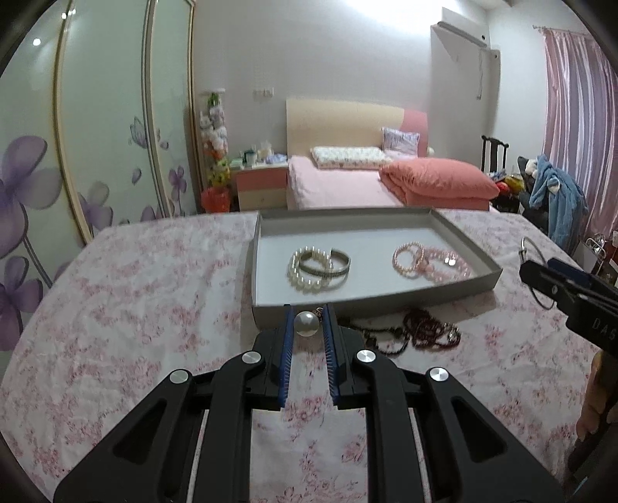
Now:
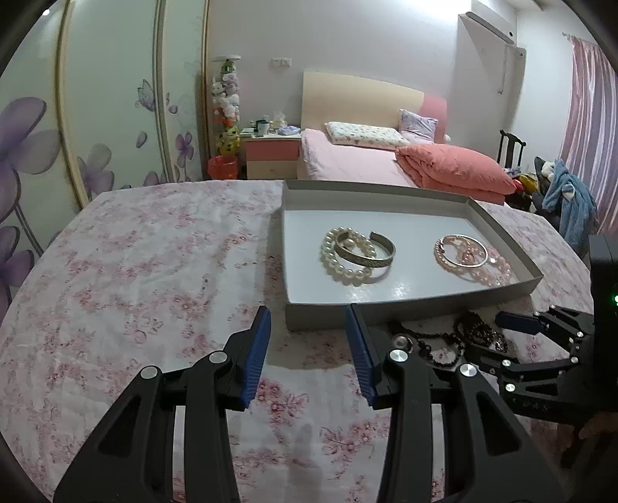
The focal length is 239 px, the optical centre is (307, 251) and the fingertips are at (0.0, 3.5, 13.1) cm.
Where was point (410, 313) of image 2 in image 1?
[359, 312]
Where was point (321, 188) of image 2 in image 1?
[293, 216]
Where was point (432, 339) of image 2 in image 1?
[379, 332]
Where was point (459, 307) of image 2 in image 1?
[410, 305]
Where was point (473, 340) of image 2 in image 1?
[421, 332]
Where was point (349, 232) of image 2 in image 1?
[312, 251]
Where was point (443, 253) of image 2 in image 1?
[399, 260]
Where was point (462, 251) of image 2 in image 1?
[417, 256]
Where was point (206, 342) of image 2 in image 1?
[196, 339]
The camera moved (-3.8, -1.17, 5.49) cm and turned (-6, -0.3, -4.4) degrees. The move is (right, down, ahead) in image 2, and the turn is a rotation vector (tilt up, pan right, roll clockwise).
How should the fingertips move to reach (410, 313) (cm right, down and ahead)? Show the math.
In image 1: (359, 312)
Lens distortion: too large to triangulate
Estimated depth ≈ 17.6 cm
Right of the camera ≈ 8.2 cm
Down from the camera ≈ 5.0 cm
From the fingertips = (right, down, depth) − fingertips = (8.2, 5.0, 17.6) − (0.0, 3.5, 13.1) = (8.2, 1.5, 4.5) cm
Would closing now pinch that exact spot? no
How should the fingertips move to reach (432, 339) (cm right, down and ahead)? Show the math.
In image 1: (379, 332)
Lens distortion: too large to triangulate
Estimated depth ≈ 17.4 cm
Right of the camera ≈ 10.6 cm
Down from the camera ≈ 7.5 cm
From the fingertips = (right, down, depth) − fingertips = (10.6, 7.5, 17.4) − (0.0, 3.5, 13.1) = (10.6, 4.0, 4.3) cm
Would closing now pinch that exact spot? no
